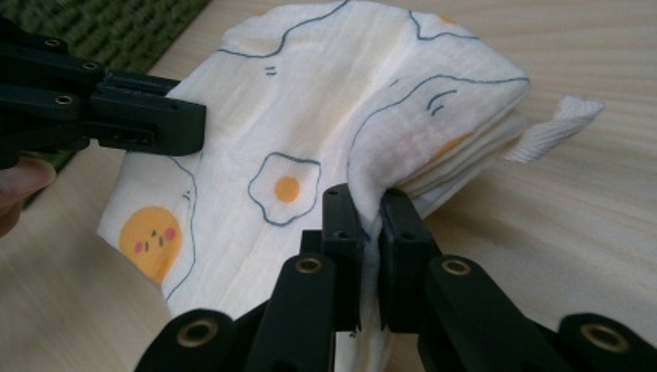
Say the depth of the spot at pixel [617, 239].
11.7 cm, roughly.
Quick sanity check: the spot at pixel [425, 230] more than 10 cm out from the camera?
No
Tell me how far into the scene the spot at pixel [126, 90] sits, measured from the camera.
The camera is 13.7 cm from the spot at pixel [126, 90].
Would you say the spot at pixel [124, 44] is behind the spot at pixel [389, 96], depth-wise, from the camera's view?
Yes
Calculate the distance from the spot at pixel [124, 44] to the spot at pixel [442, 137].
roughly 29.6 cm
